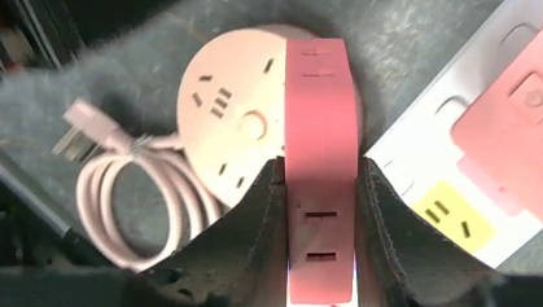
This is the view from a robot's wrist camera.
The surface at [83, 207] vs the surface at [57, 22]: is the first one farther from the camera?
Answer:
Yes.
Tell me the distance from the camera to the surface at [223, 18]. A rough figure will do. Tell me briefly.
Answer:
The depth of the surface at [223, 18] is 13 inches.
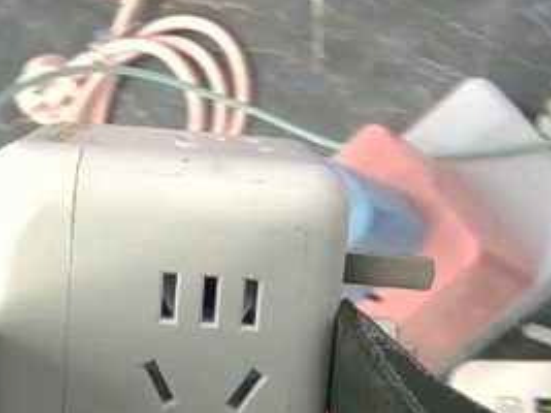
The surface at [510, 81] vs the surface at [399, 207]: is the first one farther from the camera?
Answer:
Yes.
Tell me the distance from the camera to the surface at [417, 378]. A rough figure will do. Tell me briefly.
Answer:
The depth of the surface at [417, 378] is 4 inches.
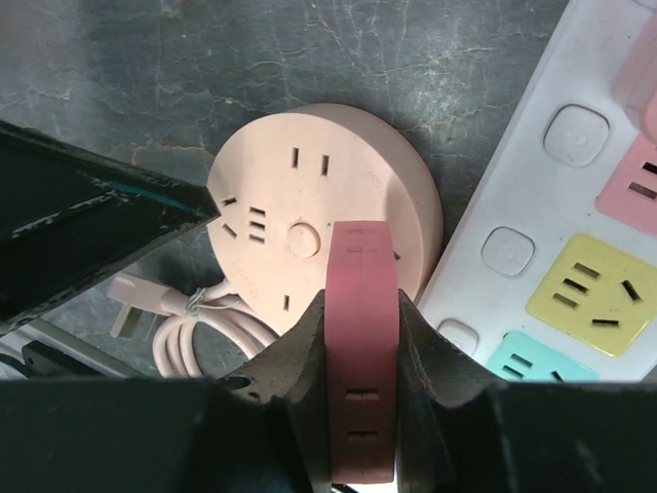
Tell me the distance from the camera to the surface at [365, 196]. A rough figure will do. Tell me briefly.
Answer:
The depth of the surface at [365, 196] is 6 inches.
